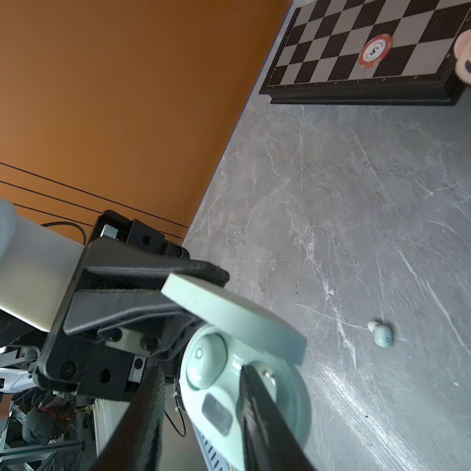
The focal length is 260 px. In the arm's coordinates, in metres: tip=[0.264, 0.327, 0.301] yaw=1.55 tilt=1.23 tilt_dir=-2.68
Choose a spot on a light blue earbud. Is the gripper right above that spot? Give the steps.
Light blue earbud: at (381, 332)
Where the gripper would land: (219, 378)
Gap right in the picture: about -0.035 m (measured parallel to the ground, though from here the point appears right of the landing spot)
Gap up in the picture: about 0.044 m
Picture right, in the arm's axes = (cos(yaw), sin(yaw)) = (cos(1.55), sin(1.55)) = (0.021, 1.000)
Picture up, in the arm's axes = (-sin(yaw), cos(yaw)) = (-1.000, 0.021)
Move = gap right * picture right + gap up * picture up = -0.035 * (0.021, 1.000) + 0.044 * (-1.000, 0.021) = (-0.045, -0.034) m
Goal = tip + move = (0.264, 0.327) + (-0.045, -0.034) = (0.219, 0.293) m
Length of the move = sqrt((-0.045)^2 + (-0.034)^2) = 0.056 m
Lined up (within 0.02 m)? 0.056 >= 0.02, so no
